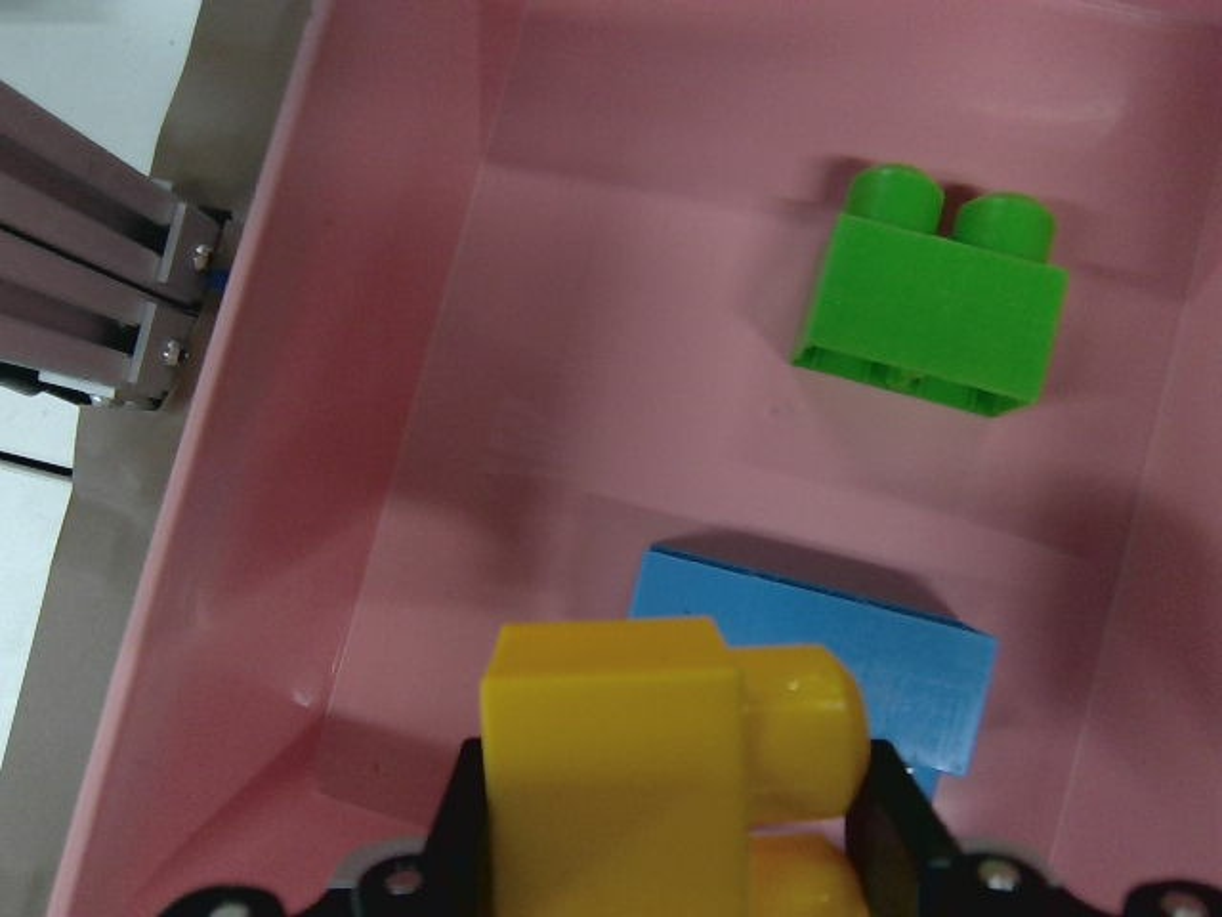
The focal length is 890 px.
distance from camera to the green brick at (930, 316)	9 inches.
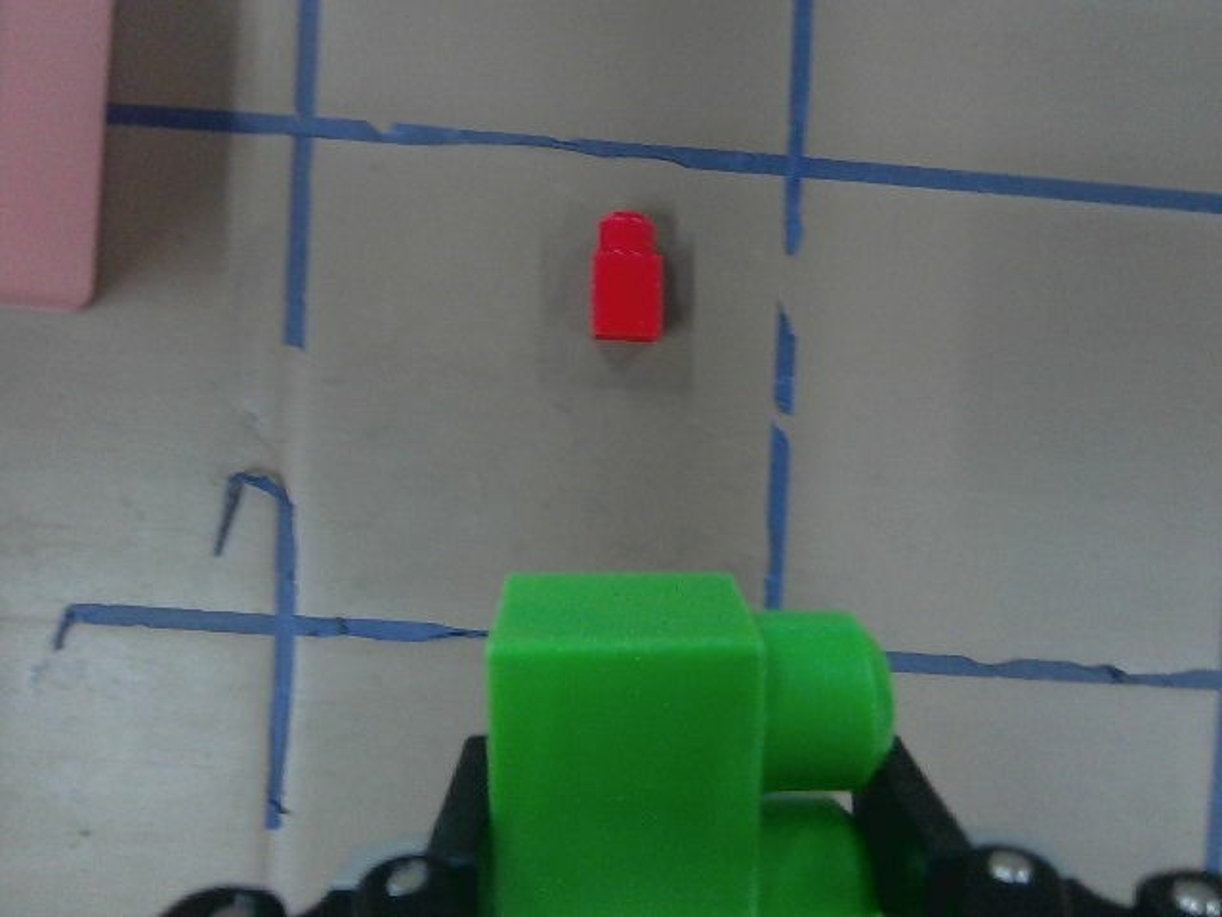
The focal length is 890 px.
distance from camera to the red block at (625, 310)	16 inches.
